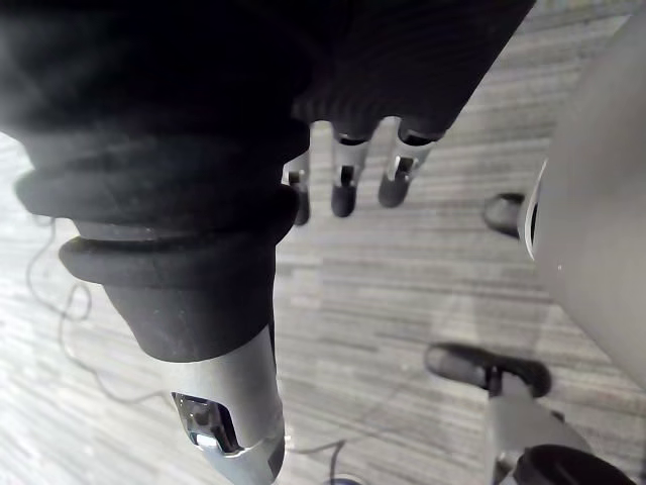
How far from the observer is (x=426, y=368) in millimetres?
646

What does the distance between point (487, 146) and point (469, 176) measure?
0.202 ft

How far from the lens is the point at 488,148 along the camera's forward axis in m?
0.581

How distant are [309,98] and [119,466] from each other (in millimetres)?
1562

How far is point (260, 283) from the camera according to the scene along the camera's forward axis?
69 mm

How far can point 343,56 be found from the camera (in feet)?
0.223

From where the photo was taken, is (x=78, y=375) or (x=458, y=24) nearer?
(x=458, y=24)

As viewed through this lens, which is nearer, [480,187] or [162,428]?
[480,187]

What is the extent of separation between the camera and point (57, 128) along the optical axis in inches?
1.67

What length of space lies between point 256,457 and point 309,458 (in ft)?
2.813

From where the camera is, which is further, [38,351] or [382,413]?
[38,351]

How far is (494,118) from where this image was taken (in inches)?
22.66

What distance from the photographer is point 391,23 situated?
0.064 meters

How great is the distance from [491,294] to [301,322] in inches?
17.26

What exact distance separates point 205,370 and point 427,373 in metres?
0.672

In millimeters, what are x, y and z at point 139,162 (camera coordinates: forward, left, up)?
(46, 27, 14)

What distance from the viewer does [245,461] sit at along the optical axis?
0.264ft

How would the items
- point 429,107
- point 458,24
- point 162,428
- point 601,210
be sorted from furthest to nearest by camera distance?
point 162,428
point 601,210
point 429,107
point 458,24

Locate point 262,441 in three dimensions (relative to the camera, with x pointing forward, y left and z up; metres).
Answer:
(0.082, 0.014, -0.051)

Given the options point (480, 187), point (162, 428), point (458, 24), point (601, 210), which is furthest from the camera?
point (162, 428)

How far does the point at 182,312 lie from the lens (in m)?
0.061

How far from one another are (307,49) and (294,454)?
3.131 feet

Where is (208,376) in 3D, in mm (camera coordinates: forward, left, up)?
(68, 24, -27)
